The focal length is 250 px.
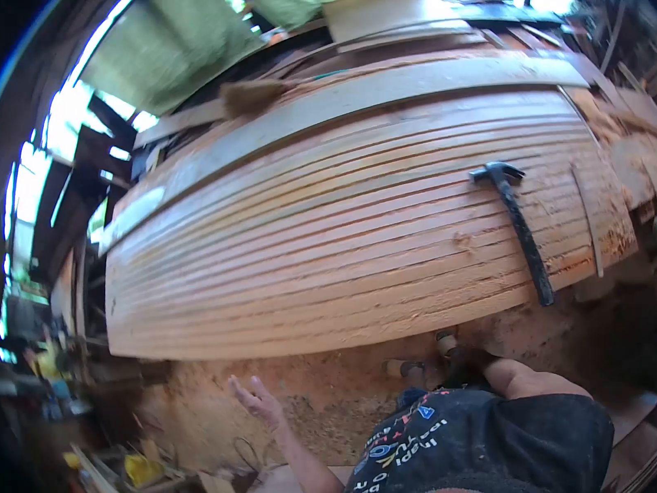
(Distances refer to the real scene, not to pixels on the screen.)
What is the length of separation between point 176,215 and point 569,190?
3.797 feet

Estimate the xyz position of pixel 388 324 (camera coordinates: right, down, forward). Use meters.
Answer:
(0.116, 0.155, 0.472)

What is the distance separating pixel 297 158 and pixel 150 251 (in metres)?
0.61

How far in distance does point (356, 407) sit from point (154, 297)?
1103 mm

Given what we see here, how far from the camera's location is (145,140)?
125.6 cm

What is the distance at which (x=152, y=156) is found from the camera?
1131 millimetres

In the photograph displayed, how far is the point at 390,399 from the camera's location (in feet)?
3.67

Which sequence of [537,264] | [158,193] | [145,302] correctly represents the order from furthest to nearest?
[158,193]
[145,302]
[537,264]

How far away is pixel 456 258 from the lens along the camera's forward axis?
1.494 feet

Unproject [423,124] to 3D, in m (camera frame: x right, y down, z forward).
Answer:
(0.232, -0.310, 0.548)

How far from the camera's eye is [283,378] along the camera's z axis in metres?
1.39

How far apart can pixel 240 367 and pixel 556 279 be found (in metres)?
1.75

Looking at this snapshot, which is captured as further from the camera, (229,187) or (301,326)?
(229,187)

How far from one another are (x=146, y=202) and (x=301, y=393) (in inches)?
49.70

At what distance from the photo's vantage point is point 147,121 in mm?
1384

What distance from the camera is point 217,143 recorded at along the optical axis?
2.513ft

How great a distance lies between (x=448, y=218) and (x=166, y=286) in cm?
79.8

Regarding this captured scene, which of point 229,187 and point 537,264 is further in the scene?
point 229,187

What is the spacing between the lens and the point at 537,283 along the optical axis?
36.4 cm

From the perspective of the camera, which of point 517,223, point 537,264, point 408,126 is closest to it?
point 537,264

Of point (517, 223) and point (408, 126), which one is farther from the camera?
point (408, 126)

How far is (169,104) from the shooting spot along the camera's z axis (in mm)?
1128

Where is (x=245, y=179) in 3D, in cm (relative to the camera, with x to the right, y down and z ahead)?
(-24.0, -19.0, 67.9)
